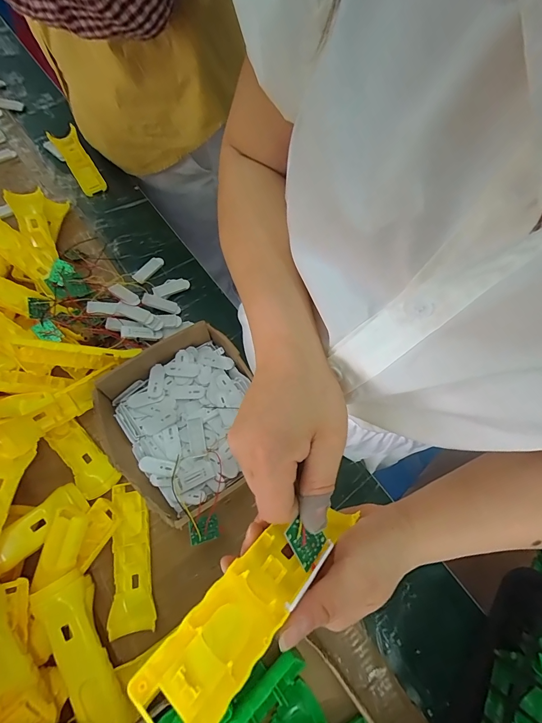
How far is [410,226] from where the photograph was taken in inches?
6.72

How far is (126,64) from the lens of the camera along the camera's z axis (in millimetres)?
460

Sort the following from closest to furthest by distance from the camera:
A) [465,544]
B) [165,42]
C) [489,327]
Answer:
1. [489,327]
2. [465,544]
3. [165,42]

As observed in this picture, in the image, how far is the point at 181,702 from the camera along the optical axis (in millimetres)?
170

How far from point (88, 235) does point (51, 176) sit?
0.541 feet

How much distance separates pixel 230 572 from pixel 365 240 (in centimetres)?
21.0

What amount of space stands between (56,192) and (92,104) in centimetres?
17.6

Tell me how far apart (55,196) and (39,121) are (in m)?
0.261

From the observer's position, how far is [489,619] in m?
0.440

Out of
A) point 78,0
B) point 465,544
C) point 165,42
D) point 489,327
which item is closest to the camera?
point 489,327

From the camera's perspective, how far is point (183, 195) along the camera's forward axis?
2.273ft

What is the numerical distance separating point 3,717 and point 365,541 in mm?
400

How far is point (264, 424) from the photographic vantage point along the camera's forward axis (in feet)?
0.648

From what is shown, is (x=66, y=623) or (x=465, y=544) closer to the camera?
(x=465, y=544)

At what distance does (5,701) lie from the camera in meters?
0.333

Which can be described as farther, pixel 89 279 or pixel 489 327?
pixel 89 279

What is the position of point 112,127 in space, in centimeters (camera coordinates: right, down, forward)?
(-27.3, -40.1, 59.2)

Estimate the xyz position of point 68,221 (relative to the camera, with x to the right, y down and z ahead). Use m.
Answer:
(-0.359, -0.248, 0.611)

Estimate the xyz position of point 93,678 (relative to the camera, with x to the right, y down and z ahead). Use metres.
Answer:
(-0.183, 0.328, 0.356)

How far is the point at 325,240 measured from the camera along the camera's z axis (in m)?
0.211

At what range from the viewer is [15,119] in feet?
2.423

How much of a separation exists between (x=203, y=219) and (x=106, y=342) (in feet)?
1.292

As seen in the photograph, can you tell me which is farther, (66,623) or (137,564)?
(137,564)
